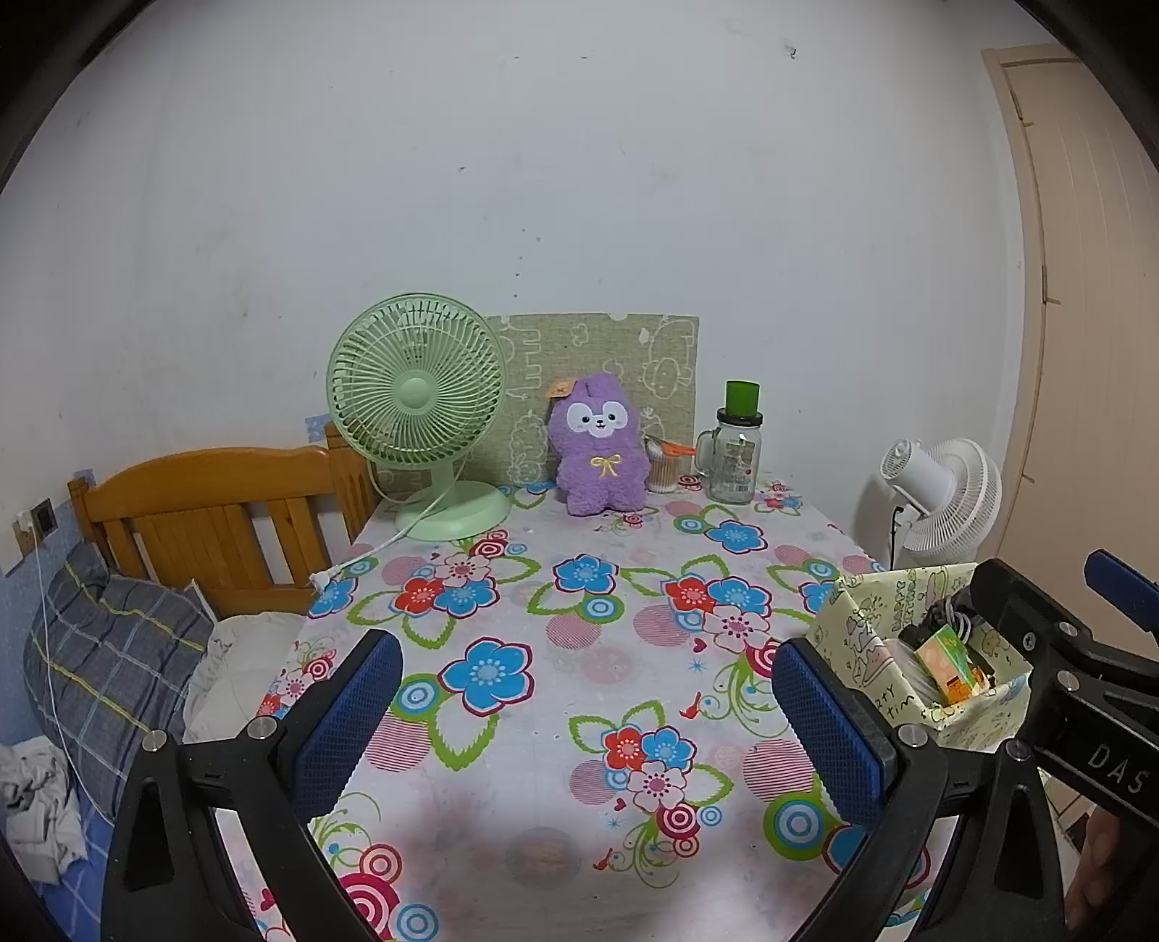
Question: The box at pixel (847, 626) gets reached by a sideways scan starting at the image centre if the scan goes which way, left or right?
Answer: Right.

Question: Mirror the photo across its vertical centre line. From the purple plush toy, which way is the green desk fan now, right or left?
Answer: Right.

Question: In a horizontally flipped copy of this photo, is the green desk fan to the left or right of the purple plush toy?
Answer: Right.

